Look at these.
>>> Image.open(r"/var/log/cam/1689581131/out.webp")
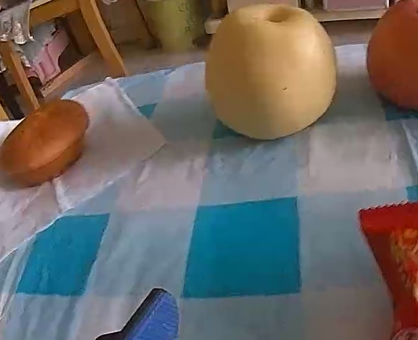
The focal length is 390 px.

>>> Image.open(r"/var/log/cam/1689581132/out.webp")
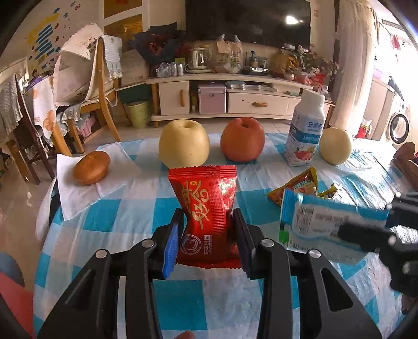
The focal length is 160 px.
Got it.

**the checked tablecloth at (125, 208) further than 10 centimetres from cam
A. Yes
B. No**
A

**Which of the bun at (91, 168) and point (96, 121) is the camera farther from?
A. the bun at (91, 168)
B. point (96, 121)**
B

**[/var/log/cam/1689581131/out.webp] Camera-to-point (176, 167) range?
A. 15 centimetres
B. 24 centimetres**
B

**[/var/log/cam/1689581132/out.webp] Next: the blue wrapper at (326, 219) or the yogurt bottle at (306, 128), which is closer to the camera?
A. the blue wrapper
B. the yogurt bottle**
A

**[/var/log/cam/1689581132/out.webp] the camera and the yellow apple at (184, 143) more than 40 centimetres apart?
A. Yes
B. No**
B

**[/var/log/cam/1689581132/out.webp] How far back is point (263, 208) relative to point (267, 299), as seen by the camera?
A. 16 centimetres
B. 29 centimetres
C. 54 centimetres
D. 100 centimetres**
A

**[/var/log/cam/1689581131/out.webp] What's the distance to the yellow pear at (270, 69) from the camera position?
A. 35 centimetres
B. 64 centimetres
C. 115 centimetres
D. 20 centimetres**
D

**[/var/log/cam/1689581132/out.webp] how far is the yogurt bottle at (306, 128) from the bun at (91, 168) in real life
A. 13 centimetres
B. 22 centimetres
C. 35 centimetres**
C

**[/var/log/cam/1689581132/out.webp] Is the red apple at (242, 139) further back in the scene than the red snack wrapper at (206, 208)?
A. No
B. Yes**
B

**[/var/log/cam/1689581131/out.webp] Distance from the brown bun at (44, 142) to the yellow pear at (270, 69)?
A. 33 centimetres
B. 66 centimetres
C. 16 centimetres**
C

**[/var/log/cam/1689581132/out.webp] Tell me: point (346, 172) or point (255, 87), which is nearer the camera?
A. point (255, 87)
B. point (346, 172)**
B

